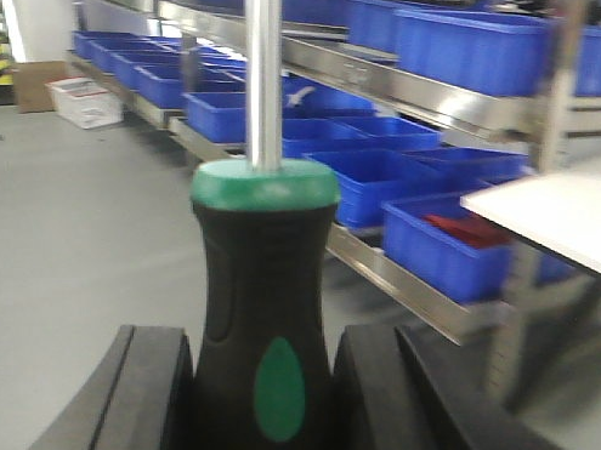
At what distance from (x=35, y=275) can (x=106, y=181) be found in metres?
0.916

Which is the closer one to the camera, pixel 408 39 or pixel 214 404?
pixel 214 404

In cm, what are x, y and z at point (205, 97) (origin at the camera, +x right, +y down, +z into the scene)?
(-44.2, -59.6, 277.4)

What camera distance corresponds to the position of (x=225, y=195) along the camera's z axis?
0.101 metres

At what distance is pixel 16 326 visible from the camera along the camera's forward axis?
6.400 ft

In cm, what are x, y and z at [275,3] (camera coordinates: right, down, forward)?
(-1.0, -8.4, 22.6)

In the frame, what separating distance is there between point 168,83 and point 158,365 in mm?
2988

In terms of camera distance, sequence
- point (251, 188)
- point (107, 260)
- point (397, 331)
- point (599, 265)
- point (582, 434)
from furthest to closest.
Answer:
point (107, 260)
point (582, 434)
point (599, 265)
point (397, 331)
point (251, 188)

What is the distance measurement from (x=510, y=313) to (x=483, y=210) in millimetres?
444

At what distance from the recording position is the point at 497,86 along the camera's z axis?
1291 mm

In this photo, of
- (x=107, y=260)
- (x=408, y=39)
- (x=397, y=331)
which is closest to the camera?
(x=397, y=331)

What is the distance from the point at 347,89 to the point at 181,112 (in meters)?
1.531

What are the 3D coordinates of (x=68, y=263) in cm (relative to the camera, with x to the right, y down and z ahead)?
(-90.5, 15.3, 231.3)

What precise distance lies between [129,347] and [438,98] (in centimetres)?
135.4

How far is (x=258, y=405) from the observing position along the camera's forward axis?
0.103 m

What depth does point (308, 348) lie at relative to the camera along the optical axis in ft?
0.350

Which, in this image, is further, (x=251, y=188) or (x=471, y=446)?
(x=251, y=188)

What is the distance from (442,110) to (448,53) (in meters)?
0.127

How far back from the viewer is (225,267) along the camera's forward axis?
10.5cm

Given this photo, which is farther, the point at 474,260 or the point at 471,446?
the point at 474,260

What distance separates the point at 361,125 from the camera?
8.824 feet

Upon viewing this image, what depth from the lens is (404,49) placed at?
147.5cm

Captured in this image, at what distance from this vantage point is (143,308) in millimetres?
2066
